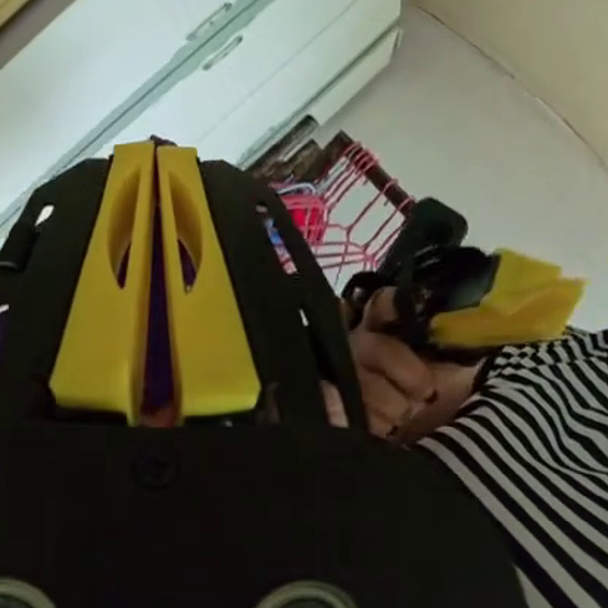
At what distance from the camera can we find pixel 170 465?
57 mm

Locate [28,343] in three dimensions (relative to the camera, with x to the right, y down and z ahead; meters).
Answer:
(-0.046, 0.010, 0.063)

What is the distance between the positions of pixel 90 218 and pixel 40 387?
4.0 cm

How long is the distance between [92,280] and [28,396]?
0.026 meters

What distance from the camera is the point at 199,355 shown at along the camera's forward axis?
0.073 meters

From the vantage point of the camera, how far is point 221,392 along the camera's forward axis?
0.071 metres

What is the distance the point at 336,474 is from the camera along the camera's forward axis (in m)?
0.062

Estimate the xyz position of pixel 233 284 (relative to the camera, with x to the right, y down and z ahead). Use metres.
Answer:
(-0.014, -0.004, 0.084)

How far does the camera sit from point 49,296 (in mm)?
69

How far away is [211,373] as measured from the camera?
7.2 cm

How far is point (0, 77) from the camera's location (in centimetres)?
87.1

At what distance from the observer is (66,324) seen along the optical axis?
0.222 feet

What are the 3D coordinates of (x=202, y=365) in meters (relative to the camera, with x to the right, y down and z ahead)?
(-0.017, 0.011, 0.072)

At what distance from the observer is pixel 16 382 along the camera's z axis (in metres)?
0.059

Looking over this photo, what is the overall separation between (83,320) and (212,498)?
0.127ft

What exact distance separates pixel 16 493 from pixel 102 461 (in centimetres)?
1.3
